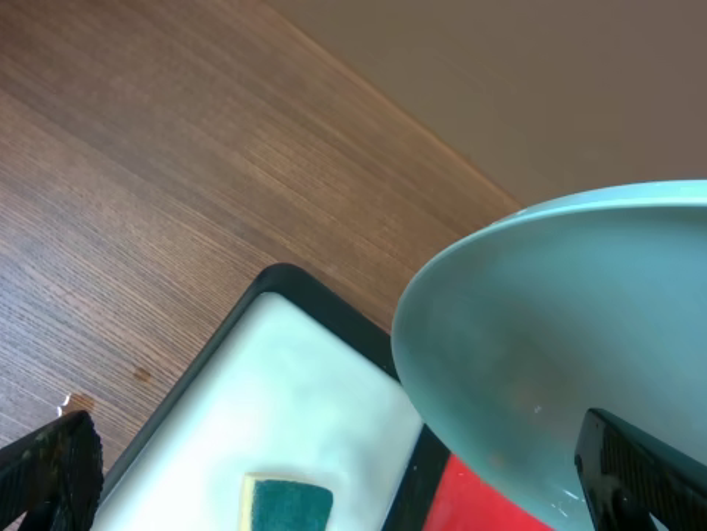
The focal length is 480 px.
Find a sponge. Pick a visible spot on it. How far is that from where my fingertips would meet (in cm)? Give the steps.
Where the fingertips would meet: pixel (335, 435), depth ≈ 9.5 cm
Sponge: pixel (287, 503), depth ≈ 29.2 cm
Ahead = object depth - fingertip depth = 29.2 - 9.5 = 19.7 cm
Right of the fingertips ≈ -3.1 cm
Down from the fingertips ≈ 11.1 cm
Total distance = √(ahead² + right² + down²) = √(19.7² + (-3.1)² + 11.1²) = 22.8 cm
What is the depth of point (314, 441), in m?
0.342
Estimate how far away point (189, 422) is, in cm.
31.2
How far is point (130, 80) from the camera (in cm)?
40.4
